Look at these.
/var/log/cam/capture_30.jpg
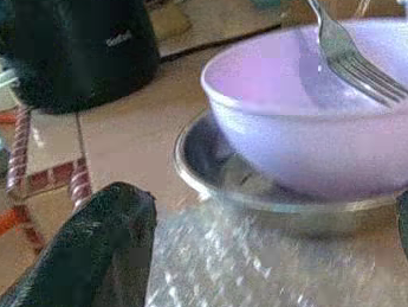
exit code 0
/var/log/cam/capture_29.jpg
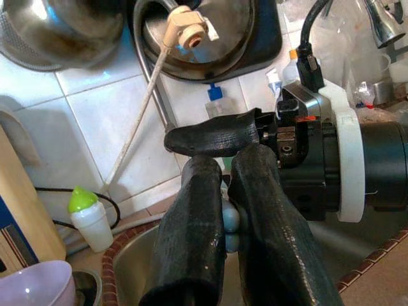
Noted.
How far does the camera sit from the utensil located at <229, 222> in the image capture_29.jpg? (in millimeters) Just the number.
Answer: 74
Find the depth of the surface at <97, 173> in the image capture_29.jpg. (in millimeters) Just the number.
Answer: 524
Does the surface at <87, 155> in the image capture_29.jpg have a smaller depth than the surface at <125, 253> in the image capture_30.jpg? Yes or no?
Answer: no
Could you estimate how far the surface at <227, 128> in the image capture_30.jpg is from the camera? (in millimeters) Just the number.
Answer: 221
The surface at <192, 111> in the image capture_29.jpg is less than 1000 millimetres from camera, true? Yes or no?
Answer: yes
